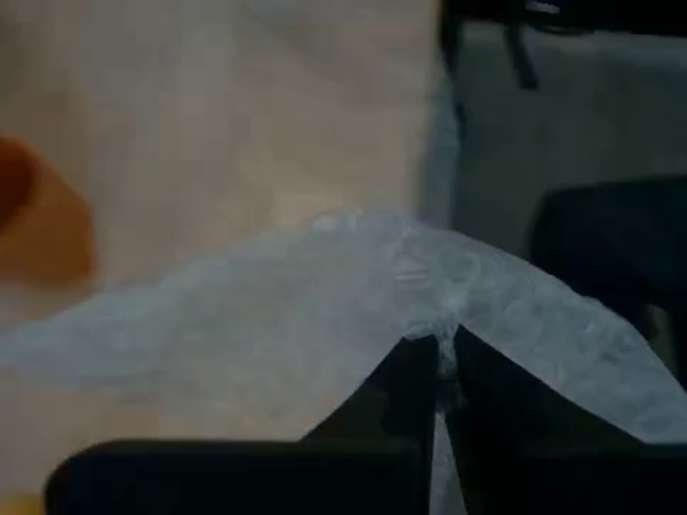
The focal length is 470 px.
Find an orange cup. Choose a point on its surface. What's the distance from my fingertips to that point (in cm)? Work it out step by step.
Where the fingertips would meet: pixel (434, 342), depth ≈ 11.0 cm
Orange cup: pixel (17, 242), depth ≈ 30.0 cm
Ahead = object depth - fingertip depth = 30.0 - 11.0 = 19.0 cm
Right of the fingertips ≈ -25.5 cm
Down from the fingertips ≈ -3.2 cm
Distance = sqrt(ahead^2 + right^2 + down^2) = sqrt(19.0^2 + (-25.5)^2 + (-3.2)^2) = 32.0 cm
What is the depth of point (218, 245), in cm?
37.6
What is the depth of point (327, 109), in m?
0.44
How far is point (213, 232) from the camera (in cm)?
38.1
